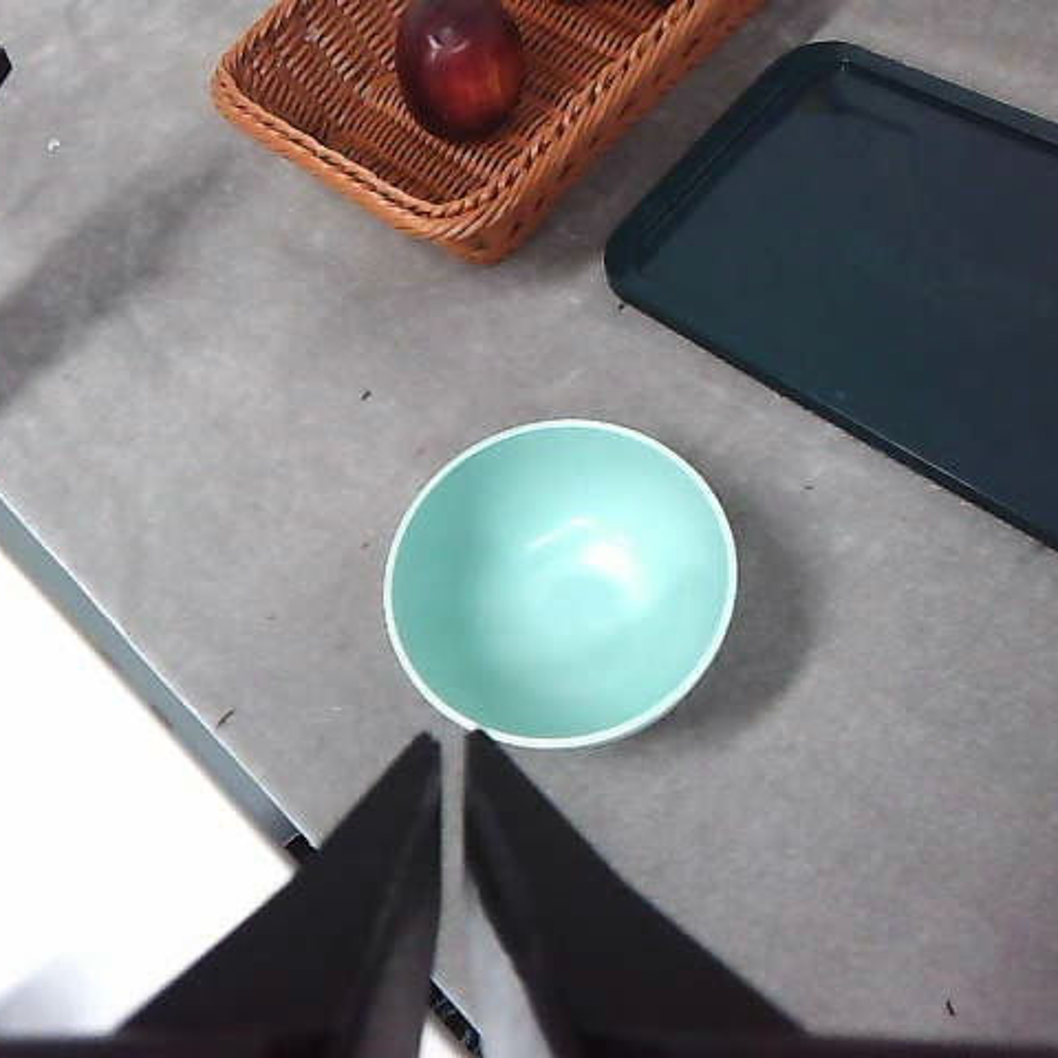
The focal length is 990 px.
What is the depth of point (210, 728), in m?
0.410
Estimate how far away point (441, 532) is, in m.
0.371
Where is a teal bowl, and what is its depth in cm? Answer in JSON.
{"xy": [565, 567], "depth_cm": 39.1}
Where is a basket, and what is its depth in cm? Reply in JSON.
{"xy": [305, 82], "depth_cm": 51.7}
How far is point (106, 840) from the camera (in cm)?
40.1
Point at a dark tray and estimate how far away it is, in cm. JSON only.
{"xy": [902, 247], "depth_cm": 41.4}
